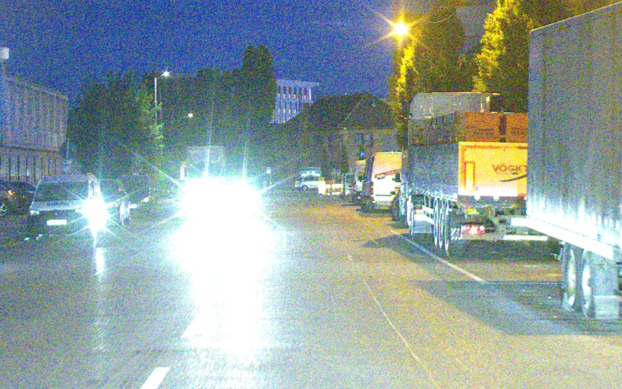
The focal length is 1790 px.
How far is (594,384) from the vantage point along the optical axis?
13.1 m

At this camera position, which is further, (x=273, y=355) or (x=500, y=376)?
(x=273, y=355)

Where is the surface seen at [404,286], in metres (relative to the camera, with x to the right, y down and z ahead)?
(1.31, 1.29, 25.08)

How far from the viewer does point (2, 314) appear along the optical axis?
21230 mm

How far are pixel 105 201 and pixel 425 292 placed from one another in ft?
89.4

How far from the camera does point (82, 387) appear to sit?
12.9 meters

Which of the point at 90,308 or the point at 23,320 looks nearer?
the point at 23,320

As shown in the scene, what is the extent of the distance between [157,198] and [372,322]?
57128 mm

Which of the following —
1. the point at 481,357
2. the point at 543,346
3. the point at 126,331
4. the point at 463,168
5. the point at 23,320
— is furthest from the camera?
the point at 463,168

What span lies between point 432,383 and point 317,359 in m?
1.92

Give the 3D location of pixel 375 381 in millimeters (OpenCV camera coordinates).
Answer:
(475, 1375, 13229)

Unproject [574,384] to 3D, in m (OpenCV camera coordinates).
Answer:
(1.92, 1.38, 13.00)

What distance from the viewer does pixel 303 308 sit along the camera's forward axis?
21.0 m

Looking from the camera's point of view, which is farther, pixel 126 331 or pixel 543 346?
pixel 126 331

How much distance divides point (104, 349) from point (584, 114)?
22.8 ft

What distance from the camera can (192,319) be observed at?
19400mm

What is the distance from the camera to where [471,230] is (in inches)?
1374

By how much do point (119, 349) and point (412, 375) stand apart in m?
3.38

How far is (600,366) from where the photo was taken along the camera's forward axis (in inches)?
564

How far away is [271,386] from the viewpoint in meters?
12.9

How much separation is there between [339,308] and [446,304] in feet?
5.07

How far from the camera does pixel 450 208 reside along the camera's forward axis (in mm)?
38276

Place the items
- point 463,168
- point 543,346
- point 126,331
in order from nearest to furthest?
point 543,346, point 126,331, point 463,168
